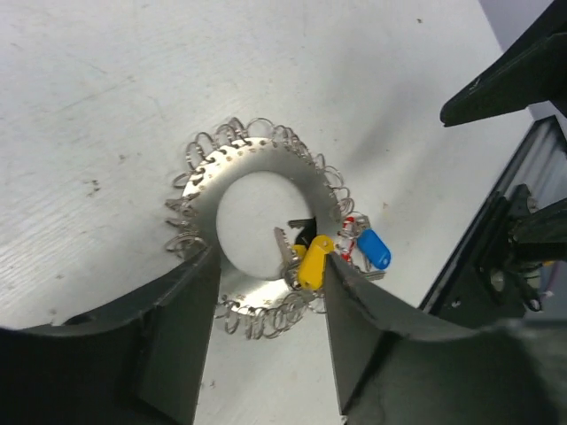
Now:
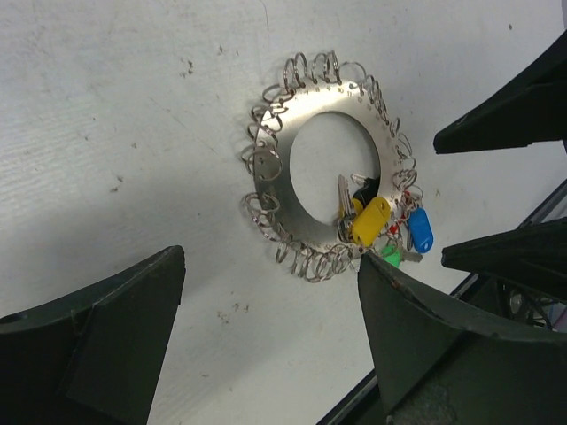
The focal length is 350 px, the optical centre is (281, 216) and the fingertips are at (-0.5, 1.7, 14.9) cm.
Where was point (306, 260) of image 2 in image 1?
[261, 320]
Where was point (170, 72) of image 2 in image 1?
[77, 197]
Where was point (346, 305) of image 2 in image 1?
[316, 346]
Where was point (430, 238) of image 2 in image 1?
[386, 253]
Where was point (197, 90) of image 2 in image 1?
[108, 203]
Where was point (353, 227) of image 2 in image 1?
[299, 275]
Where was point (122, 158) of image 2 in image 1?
[51, 293]
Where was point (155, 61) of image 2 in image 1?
[59, 193]
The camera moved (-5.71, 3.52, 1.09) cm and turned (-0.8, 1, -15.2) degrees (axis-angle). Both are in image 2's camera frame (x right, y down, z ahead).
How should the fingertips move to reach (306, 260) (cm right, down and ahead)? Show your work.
Match in image 1: (261, 320)
Lens distortion: small
With the camera's turn undone = (261, 320) rotated by (0.8, -1, 15.2) degrees = (229, 305)
Parallax in x = 229 - 306 = -77 px
Pixels from centre = 229 - 281 = -52 px
Depth = (focal length * move right - pixels from centre * move ahead) / parallax = (350 * (-5.71) - (-52) * 1.09) / (-77) = (-1998.5 - (-56.68)) / (-77) = -1941.82 / (-77) = 25.2 cm
Right of the camera = (x - centre x) * depth / focal length = (306 - 281) * 25.2 / 350 = 1.8 cm
Down from the camera = (y - centre y) * depth / focal length = (260 - 216) * 25.2 / 350 = 3.2 cm
From the fingertips = (right, down, depth) - fingertips = (1.8, 3.2, 25.2) - (-0.5, 1.7, 14.9) = (2.3, 1.5, 10.3) cm
Would the fingertips close on that exact spot? no
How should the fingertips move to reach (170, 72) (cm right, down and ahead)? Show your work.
Match in image 1: (77, 197)
Lens distortion: small
With the camera's turn undone = (77, 197) rotated by (0.8, -1, 15.2) degrees = (81, 138)
Parallax in x = 81 - 170 = -89 px
Pixels from centre = 81 - 281 = -200 px
Depth = (focal length * move right - pixels from centre * move ahead) / parallax = (350 * (-5.71) - (-200) * 1.09) / (-89) = (-1998.5 - (-218)) / (-89) = -1780.5 / (-89) = 20.0 cm
Right of the camera = (x - centre x) * depth / focal length = (170 - 281) * 20.0 / 350 = -6.3 cm
Down from the camera = (y - centre y) * depth / focal length = (72 - 216) * 20.0 / 350 = -8.2 cm
From the fingertips = (right, down, depth) - fingertips = (-6.3, -8.2, 20.0) - (-0.5, 1.7, 14.9) = (-5.8, -9.9, 5.1) cm
Would the fingertips close on that exact spot? no
